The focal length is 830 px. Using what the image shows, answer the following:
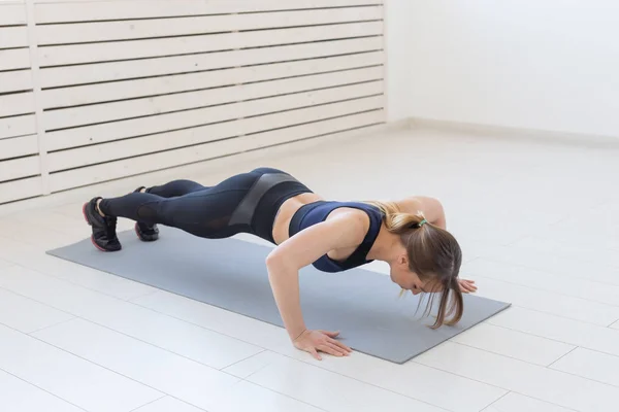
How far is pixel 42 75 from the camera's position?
4.43 metres

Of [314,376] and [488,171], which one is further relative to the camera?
[488,171]

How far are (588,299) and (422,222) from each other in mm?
837

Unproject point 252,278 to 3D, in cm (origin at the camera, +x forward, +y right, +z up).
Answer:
(330, -23, -29)

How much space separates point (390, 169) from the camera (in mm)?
5324

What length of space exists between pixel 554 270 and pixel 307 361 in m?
1.28

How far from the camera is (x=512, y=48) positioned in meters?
6.31

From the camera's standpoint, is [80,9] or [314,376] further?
[80,9]

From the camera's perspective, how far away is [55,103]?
4.51 meters

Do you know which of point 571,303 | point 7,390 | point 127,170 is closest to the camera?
point 7,390

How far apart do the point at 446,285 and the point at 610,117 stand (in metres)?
3.87

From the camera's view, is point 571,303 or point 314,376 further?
point 571,303

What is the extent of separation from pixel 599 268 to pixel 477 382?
47.6 inches

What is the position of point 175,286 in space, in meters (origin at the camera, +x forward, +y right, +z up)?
(3.25, -0.52, -0.32)

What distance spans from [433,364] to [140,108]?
2.96 m

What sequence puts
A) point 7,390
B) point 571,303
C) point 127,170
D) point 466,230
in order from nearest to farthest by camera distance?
point 7,390 < point 571,303 < point 466,230 < point 127,170

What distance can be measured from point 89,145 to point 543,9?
344 centimetres

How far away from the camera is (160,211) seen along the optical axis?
3.30 m

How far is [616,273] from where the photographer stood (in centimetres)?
329

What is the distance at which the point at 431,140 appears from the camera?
634cm

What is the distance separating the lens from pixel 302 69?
19.5 feet

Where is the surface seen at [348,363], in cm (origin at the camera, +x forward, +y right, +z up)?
(255, 12, -48)

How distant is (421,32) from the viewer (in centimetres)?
683
